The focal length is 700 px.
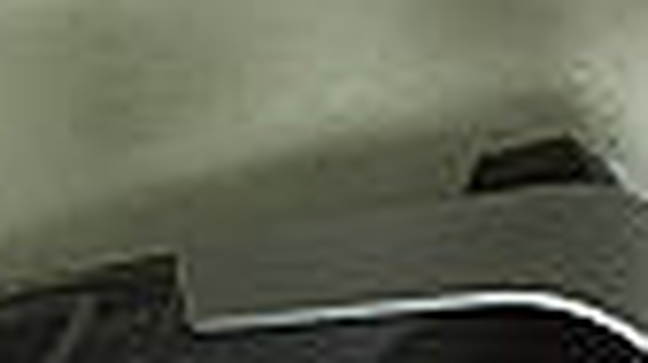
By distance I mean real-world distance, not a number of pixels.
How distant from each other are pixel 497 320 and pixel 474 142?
0.945 ft

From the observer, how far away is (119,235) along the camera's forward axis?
562mm

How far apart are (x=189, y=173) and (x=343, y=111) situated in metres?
0.13

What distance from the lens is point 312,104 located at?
50.5 centimetres

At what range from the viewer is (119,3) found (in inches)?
21.49

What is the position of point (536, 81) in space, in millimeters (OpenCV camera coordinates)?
(136, -65, 460)

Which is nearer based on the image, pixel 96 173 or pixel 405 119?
pixel 405 119

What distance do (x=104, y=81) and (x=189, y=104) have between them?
7.9 cm

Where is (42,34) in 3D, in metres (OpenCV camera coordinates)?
(-0.235, -0.123, 0.569)

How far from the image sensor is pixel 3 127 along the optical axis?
587 mm

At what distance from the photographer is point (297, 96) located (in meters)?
0.51

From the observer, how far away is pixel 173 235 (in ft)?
1.79

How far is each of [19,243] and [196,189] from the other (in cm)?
18.1

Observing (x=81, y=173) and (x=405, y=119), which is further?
(x=81, y=173)

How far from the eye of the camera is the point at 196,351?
0.24m

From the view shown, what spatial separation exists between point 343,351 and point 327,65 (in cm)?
31.4

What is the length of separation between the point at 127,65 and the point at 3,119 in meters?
0.13

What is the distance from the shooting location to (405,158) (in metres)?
0.49

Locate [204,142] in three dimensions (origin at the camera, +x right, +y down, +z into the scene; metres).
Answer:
(-0.092, -0.030, 0.533)

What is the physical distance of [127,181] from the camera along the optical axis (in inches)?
21.86

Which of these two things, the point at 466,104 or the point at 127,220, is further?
the point at 127,220
